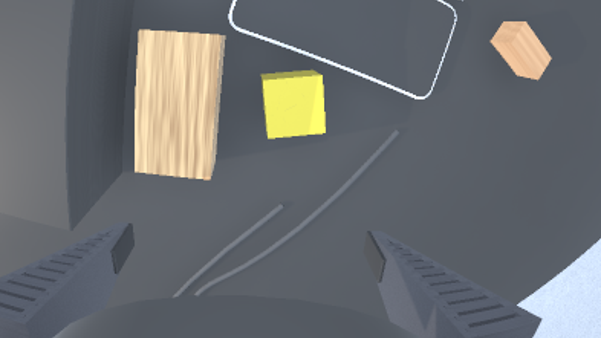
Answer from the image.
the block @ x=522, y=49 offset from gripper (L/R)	0.203 metres right
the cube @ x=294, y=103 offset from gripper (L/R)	0.026 metres right
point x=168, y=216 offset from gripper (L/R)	0.067 metres left
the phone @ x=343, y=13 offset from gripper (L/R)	0.061 metres right
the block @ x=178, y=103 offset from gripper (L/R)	0.045 metres left
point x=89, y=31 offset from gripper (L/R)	0.085 metres left
